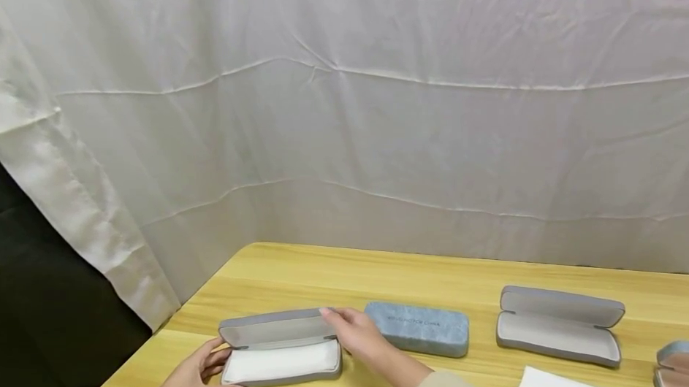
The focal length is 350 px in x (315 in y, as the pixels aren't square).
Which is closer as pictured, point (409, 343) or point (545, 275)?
point (409, 343)

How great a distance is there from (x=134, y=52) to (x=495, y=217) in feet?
2.04

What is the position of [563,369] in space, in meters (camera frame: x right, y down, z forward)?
(0.293, 0.260, 0.417)

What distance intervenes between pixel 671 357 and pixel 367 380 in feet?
1.26

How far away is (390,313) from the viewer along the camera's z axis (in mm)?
522

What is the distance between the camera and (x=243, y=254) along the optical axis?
0.75m

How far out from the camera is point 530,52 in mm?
477

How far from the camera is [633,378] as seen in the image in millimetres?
394

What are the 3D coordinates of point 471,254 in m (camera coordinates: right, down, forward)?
(0.257, 0.138, 0.675)

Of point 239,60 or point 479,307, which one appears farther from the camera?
point 239,60

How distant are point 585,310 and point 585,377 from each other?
9.8cm

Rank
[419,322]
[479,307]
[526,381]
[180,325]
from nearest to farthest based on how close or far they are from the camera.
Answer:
[526,381] < [419,322] < [479,307] < [180,325]

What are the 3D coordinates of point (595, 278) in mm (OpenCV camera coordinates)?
(456, 170, 569)

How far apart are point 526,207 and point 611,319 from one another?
0.23m

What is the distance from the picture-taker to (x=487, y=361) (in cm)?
45.0

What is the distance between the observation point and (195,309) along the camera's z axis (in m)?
0.64

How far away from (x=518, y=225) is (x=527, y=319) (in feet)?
0.64

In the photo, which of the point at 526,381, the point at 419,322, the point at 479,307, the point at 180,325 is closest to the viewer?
the point at 526,381

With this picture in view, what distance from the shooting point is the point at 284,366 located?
0.48 metres

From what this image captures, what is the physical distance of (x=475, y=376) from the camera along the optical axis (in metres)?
0.43

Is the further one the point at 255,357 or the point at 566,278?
the point at 566,278

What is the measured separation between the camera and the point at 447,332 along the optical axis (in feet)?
1.55

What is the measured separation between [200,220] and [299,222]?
188 millimetres
